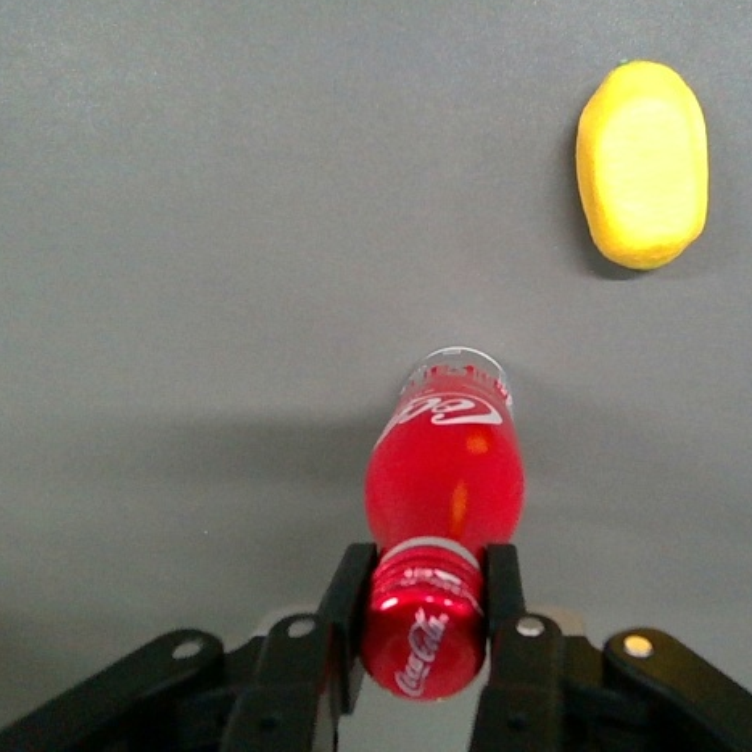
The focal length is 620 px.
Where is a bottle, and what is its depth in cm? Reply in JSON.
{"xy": [445, 479], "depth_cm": 16.7}
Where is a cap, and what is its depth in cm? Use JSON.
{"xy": [424, 643], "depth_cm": 12.3}
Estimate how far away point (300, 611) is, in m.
0.33
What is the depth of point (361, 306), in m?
0.29
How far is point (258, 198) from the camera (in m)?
0.28
